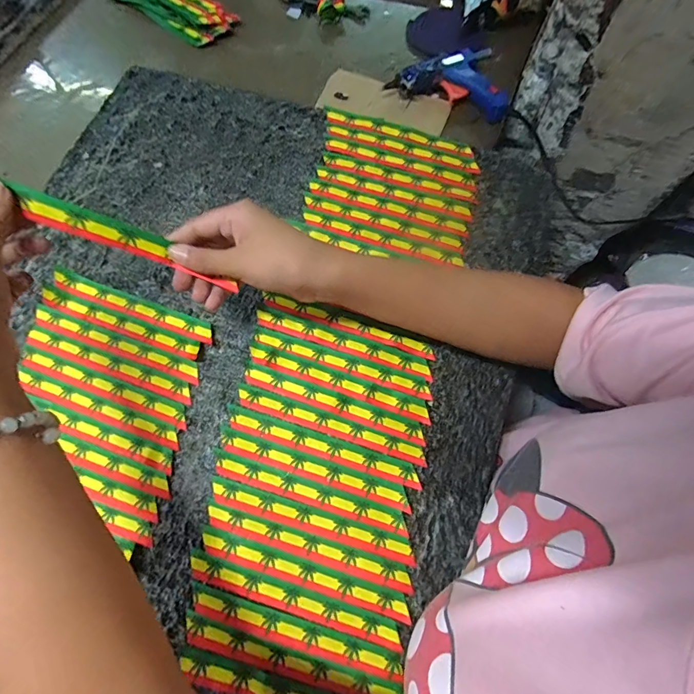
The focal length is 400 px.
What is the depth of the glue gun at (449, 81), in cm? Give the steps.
Endpoints: (395, 74), (508, 109)
Real size ≈ 14.3 cm
Size in the image = √((508 − 395)² + (109 − 74)²) = 118 px
Distance = focal length × real size ÷ size in the image = 400 × 14.3 ÷ 118 = 48.5 cm
